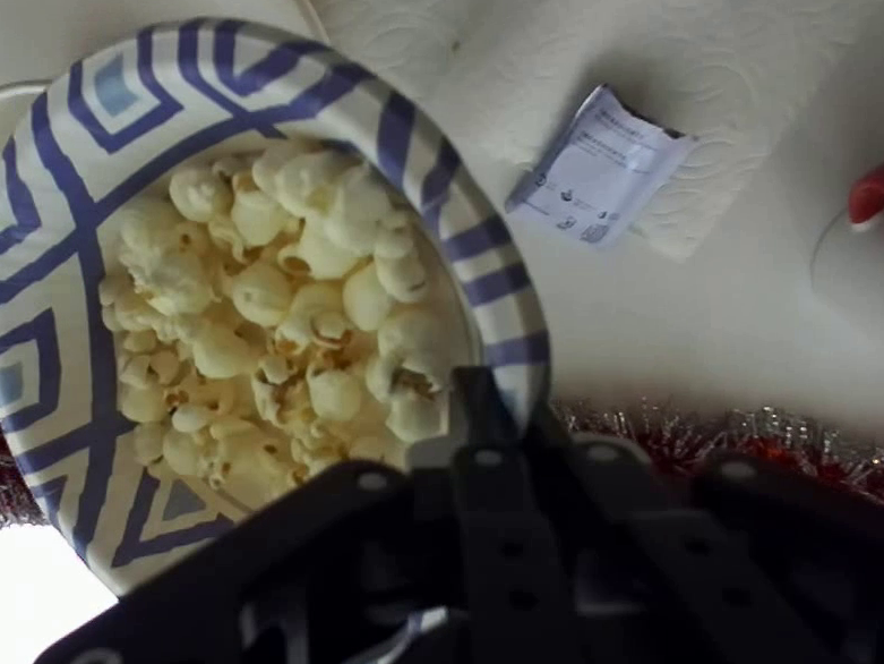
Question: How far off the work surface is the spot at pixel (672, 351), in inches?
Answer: 0.0 in

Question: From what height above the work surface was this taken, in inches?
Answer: 14.8 in

